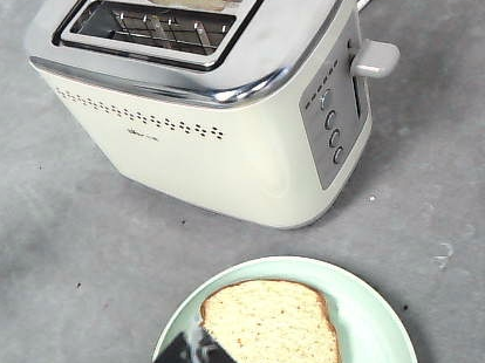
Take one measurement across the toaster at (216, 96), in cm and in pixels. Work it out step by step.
Physical span ~ 25.5 cm
Edge pixels: (57, 96), (368, 96)
Apparent span = 368 - 57 = 311 px
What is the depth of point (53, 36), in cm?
41.9
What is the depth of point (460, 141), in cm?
45.5
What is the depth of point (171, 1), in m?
0.402
